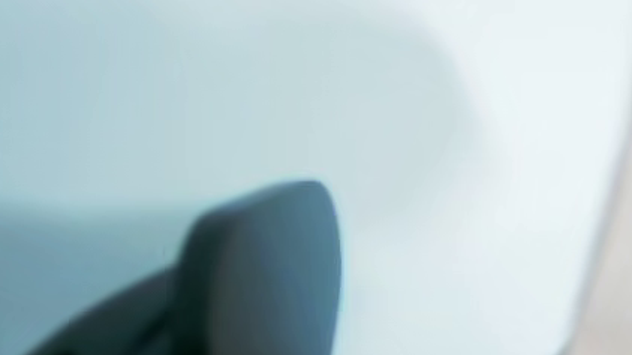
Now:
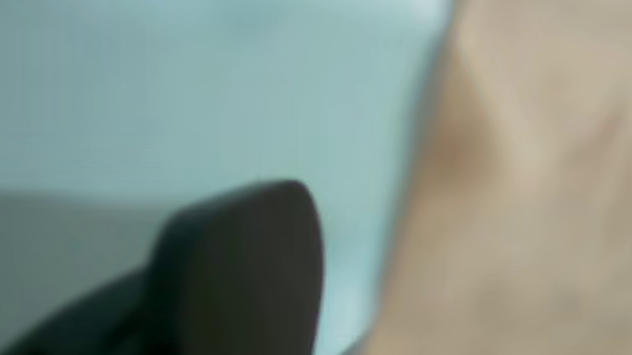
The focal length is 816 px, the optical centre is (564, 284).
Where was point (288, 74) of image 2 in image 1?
[436, 131]
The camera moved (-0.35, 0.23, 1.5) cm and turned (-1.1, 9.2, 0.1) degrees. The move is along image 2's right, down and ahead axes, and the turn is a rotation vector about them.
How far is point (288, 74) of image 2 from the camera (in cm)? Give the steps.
Same point in image 1: (436, 131)
Lens distortion: small
With the camera's turn undone = (436, 131) rotated by (1.1, -9.2, -0.1) degrees = (296, 109)
Parallax in y = 109 - 74 = 35 px
Pixels from centre = 109 - 284 = -175 px
Depth = (focal length * move down - pixels from centre * move ahead) / parallax = (816 * 0.23 - (-175) * 1.5) / 35 = (187.68 - (-262.5)) / 35 = 450.18 / 35 = 12.9 cm
